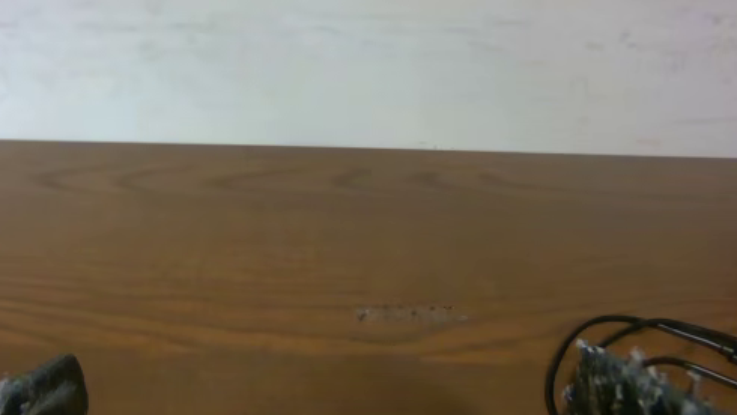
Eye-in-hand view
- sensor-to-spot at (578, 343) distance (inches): 13.7
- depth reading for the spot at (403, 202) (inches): 19.9
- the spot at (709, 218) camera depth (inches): 20.4
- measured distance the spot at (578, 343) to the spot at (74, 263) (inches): 15.5
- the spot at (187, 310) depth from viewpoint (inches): 13.5
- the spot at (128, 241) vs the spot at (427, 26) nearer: spot at (128, 241)
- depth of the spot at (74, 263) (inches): 15.0
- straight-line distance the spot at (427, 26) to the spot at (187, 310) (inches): 15.2
